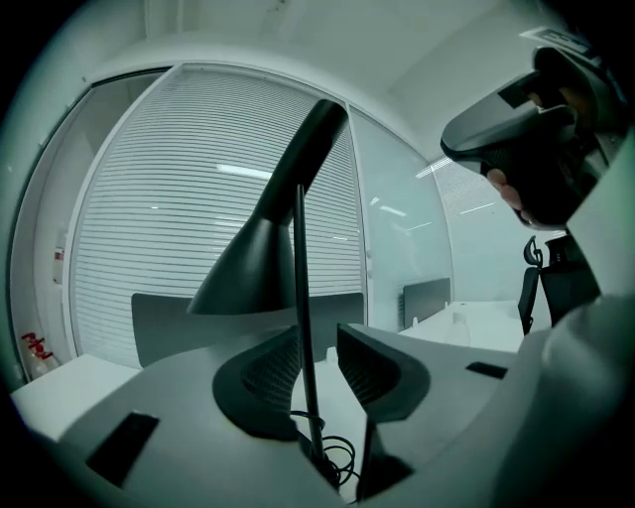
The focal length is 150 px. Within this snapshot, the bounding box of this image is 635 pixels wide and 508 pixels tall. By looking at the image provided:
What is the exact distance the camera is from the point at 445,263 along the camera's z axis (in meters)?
1.12

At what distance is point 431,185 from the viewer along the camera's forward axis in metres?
1.26

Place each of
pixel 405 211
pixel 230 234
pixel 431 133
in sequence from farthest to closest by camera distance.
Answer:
pixel 431 133 → pixel 405 211 → pixel 230 234

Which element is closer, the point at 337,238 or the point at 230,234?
the point at 230,234

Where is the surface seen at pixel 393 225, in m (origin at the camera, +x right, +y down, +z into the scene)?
(0.431, -0.159, 0.805)

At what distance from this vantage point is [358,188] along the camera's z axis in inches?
28.66

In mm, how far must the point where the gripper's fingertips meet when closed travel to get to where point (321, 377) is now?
420

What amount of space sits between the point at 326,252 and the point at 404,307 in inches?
20.31

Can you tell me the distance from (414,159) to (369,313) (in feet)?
4.93

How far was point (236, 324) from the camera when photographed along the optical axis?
0.37 meters

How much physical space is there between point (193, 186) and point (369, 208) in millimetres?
762

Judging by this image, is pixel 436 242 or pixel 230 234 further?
pixel 436 242

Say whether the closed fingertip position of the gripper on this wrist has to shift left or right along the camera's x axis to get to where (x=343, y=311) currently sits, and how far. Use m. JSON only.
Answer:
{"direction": "right", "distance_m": 0.085}

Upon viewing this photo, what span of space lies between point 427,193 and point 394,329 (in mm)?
1210

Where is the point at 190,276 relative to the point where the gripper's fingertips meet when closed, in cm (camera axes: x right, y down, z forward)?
(-39.0, 1.5, 25.2)

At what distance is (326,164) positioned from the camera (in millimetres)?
671

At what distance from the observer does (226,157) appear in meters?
0.46

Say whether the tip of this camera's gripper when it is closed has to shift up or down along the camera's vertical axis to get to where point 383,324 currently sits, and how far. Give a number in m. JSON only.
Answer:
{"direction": "down", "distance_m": 0.301}

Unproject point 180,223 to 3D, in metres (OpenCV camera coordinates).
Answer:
(-0.434, -0.093, 0.366)

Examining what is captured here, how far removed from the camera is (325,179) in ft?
2.13

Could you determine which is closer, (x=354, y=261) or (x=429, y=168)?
(x=354, y=261)

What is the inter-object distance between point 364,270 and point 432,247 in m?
0.79

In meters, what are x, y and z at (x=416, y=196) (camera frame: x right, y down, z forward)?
(0.769, -0.445, 1.021)

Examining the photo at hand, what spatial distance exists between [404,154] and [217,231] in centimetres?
151.9

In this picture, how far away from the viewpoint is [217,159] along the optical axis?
0.44 metres

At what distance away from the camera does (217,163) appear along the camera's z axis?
0.44m

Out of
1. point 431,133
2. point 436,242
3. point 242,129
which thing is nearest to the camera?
point 242,129
